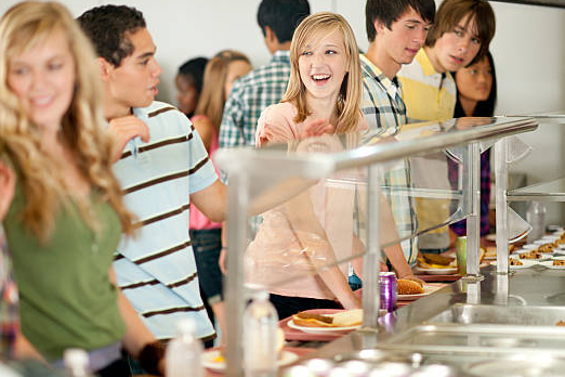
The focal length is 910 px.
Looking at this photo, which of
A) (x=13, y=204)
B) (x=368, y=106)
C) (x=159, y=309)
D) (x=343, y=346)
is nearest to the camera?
(x=13, y=204)

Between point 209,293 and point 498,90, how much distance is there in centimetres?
206

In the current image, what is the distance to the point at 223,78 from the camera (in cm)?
523

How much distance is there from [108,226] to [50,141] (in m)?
0.22

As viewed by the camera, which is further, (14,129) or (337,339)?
(337,339)

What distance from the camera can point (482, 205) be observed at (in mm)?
4949

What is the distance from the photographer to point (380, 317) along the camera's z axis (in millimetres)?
2511

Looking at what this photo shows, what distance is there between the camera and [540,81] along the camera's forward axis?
18.4ft

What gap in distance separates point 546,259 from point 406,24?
1117 millimetres

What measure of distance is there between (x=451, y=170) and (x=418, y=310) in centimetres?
47

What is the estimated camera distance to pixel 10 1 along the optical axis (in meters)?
2.92

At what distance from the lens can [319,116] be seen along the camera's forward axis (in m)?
3.24

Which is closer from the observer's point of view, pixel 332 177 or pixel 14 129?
pixel 14 129

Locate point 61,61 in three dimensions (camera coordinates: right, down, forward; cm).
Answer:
(-46, -26, 188)

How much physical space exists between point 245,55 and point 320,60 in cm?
225

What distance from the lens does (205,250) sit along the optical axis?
5.11 m

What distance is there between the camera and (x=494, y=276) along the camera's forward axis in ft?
10.5

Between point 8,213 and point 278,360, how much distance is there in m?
0.68

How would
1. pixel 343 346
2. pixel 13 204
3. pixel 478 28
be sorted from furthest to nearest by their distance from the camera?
pixel 478 28 → pixel 343 346 → pixel 13 204

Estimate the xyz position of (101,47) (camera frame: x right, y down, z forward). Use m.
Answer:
(-0.50, -0.39, 2.49)

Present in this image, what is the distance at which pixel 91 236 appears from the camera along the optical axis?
1864mm

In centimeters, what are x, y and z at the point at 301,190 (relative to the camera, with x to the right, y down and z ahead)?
(4, 0, 208)

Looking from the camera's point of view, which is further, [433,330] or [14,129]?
[433,330]
